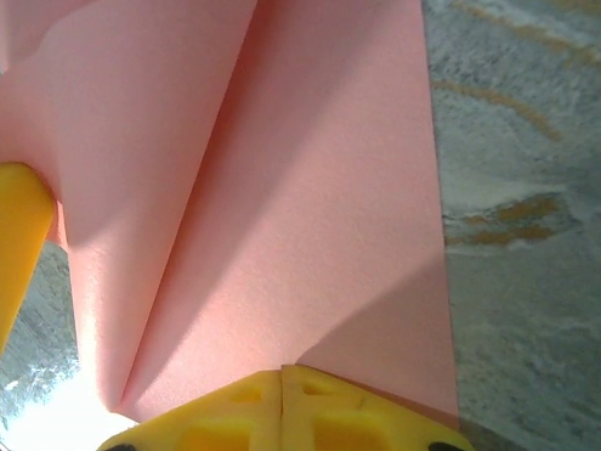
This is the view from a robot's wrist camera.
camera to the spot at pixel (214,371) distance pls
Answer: 107 mm
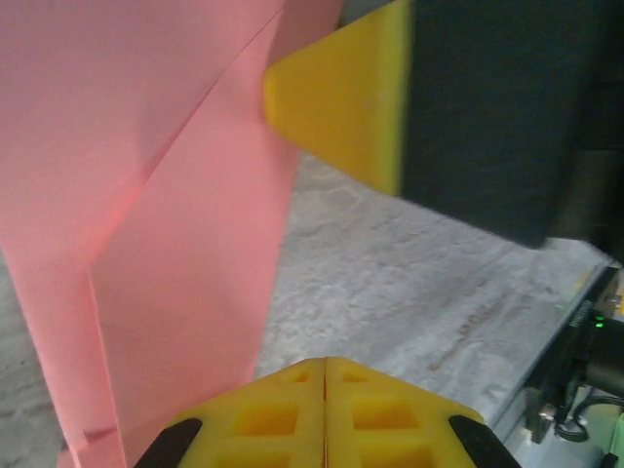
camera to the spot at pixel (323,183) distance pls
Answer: 114 mm
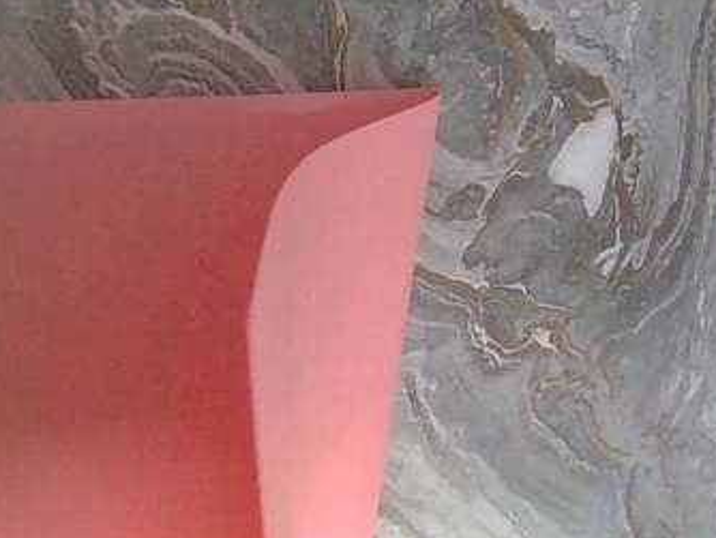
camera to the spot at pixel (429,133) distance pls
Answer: 131 mm
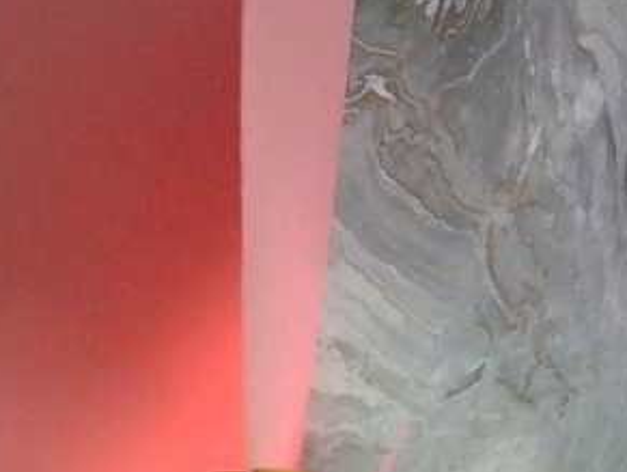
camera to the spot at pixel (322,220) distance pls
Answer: 168 mm
